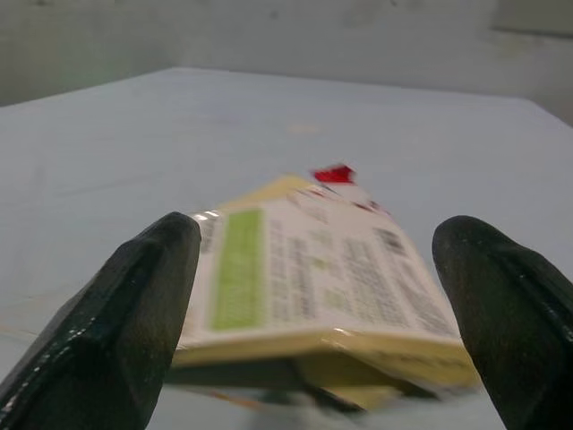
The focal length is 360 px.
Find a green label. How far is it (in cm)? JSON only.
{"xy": [237, 287], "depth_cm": 16.4}
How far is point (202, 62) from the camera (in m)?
0.872
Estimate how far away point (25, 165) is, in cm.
31.4
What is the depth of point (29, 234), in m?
0.227
